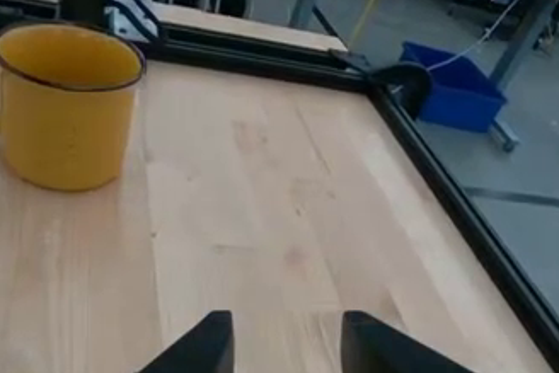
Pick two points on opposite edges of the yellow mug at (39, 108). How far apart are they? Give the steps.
Actual span ≈ 12.8 cm
Edge pixels: (23, 178), (59, 24)
Apparent span = √((59 - 23)² + (178 - 24)²) = 158 px
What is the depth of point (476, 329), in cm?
43.3
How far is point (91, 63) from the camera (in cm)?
45.3
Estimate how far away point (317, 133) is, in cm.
61.2
